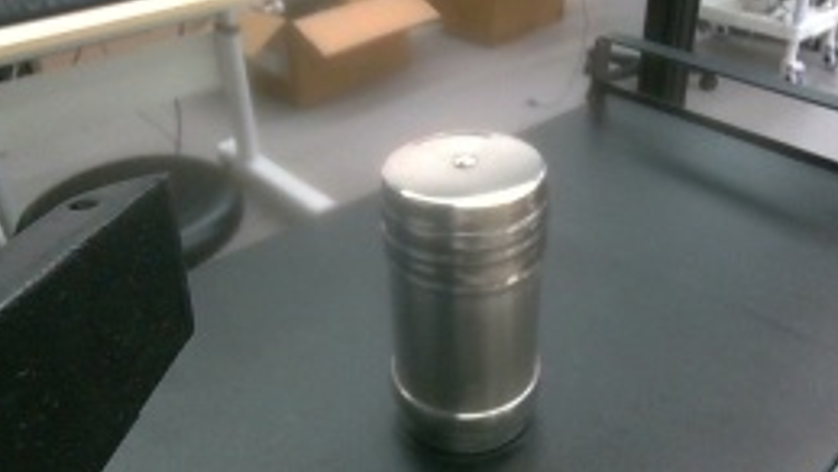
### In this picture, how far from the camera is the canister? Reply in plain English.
Along the camera's viewing axis, the canister is 16.2 centimetres out.

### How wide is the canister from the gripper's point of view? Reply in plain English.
The canister is roughly 3.6 centimetres across.

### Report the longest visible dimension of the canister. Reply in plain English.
The true length of the canister, not its pixel size, is 8.6 centimetres.

